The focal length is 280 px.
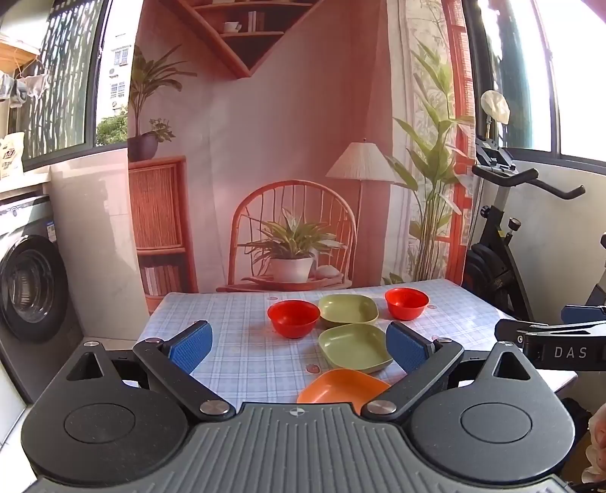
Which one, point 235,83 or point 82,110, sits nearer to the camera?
point 235,83

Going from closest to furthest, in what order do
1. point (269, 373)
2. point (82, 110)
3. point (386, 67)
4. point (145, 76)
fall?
point (269, 373), point (145, 76), point (386, 67), point (82, 110)

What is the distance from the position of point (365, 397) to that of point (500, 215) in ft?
3.10

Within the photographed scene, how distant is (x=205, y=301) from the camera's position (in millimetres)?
758

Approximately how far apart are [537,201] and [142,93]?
1624 mm

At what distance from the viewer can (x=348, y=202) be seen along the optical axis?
884 mm

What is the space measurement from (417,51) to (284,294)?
954 millimetres

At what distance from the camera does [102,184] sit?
42.57 inches

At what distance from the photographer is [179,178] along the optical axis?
78.1 cm

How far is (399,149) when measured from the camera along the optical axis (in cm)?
84.8

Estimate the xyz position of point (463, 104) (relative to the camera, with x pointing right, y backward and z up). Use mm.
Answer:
(624, -818, 571)

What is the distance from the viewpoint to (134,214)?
79.6 cm

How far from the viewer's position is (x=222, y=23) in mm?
640

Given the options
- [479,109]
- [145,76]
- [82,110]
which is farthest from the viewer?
[479,109]

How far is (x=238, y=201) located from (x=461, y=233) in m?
0.84

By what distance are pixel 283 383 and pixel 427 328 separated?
0.38m

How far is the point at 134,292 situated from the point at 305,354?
43.62 inches

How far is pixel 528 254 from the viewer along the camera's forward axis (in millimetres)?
1005

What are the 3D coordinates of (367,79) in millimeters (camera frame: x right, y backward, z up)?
(225, -757, 563)

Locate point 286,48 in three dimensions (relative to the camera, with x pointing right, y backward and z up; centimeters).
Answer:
(-3.2, -69.5, 63.2)

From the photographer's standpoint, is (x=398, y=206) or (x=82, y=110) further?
(x=82, y=110)

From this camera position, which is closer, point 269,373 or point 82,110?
point 269,373

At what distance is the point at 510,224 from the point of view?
2.785 ft
